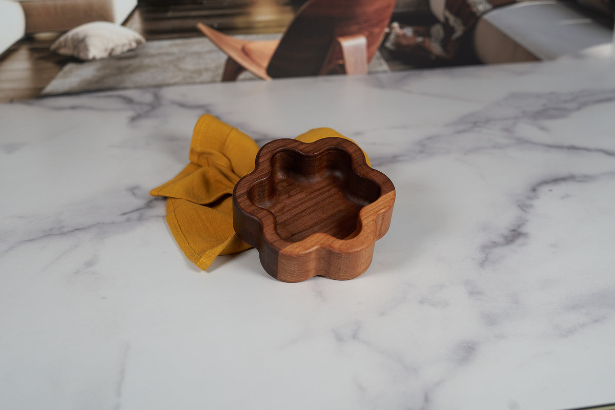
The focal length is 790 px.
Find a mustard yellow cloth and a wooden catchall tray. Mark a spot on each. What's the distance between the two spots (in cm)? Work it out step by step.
Mustard yellow cloth: pixel (214, 188), depth ≈ 67.2 cm
Wooden catchall tray: pixel (312, 209), depth ≈ 62.7 cm
Difference in the image plane ≈ 8.5 cm
Depth difference = 67.2 - 62.7 = 4.5 cm
Total distance = √(difference in the image plane² + depth difference²) = √(8.5² + 4.5²) = 9.6 cm
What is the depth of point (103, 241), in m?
0.634
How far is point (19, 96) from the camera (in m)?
0.819
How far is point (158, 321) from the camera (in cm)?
57.5
